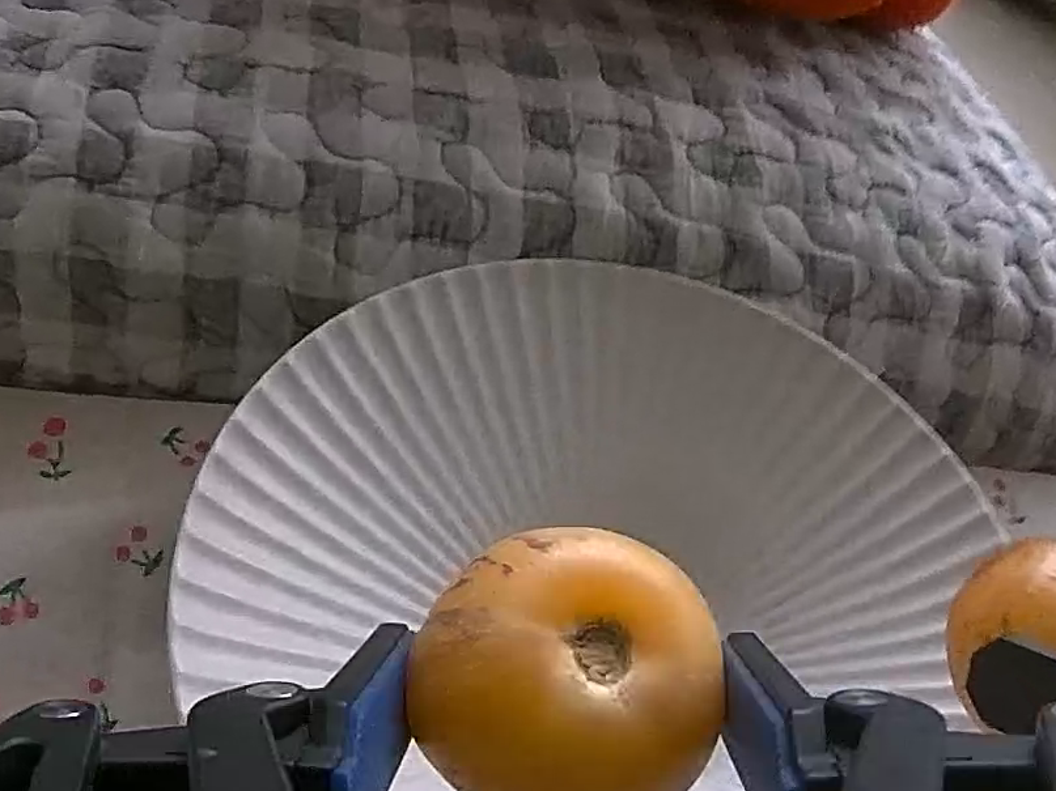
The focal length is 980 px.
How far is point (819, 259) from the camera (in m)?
0.29
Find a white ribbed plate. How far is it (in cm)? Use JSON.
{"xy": [467, 408], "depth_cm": 24.6}
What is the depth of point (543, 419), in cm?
25.6
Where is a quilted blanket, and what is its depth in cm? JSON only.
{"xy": [97, 160], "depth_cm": 22.3}
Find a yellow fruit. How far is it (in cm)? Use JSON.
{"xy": [563, 673], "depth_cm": 12.9}
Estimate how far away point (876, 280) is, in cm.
29.8
